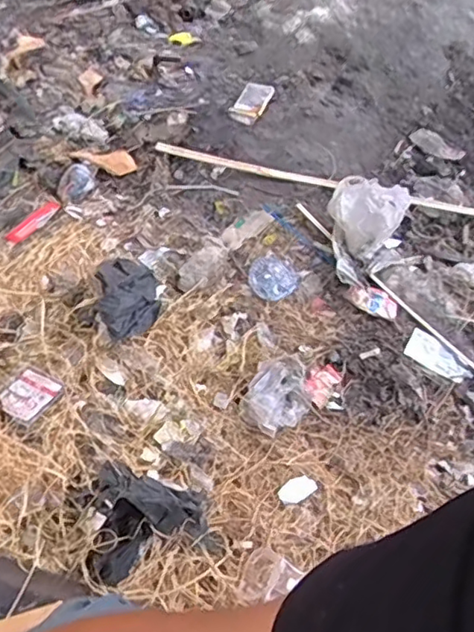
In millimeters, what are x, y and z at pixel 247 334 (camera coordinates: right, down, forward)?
(18, 31, 985)

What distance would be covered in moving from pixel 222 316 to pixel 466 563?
788 millimetres

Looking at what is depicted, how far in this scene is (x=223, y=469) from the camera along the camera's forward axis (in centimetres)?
84.7

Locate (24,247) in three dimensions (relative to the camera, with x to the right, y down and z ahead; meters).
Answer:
(-0.389, -0.125, 1.078)

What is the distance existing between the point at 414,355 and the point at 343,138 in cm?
56.1

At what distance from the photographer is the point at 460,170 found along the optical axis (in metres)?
1.33

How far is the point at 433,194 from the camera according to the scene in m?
1.25

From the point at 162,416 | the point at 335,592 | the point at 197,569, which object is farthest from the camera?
the point at 162,416

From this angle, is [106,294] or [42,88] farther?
[42,88]

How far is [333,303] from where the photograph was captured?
1.06 m

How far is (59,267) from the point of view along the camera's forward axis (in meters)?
1.05

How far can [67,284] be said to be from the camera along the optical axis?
3.382 feet

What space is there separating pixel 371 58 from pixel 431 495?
3.778ft

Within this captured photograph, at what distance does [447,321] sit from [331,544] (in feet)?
1.55

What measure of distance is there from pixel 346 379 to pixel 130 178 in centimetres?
61.9

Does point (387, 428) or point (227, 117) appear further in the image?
point (227, 117)

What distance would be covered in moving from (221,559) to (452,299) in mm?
646

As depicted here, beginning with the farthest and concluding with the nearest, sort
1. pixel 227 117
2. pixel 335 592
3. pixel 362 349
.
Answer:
pixel 227 117 → pixel 362 349 → pixel 335 592

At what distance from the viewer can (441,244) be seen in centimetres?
118.3

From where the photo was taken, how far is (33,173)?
1.21 meters

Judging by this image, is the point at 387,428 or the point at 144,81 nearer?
the point at 387,428

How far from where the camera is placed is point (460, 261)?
1.16m

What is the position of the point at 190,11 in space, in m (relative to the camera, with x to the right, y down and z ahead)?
(-0.131, -0.857, 1.668)
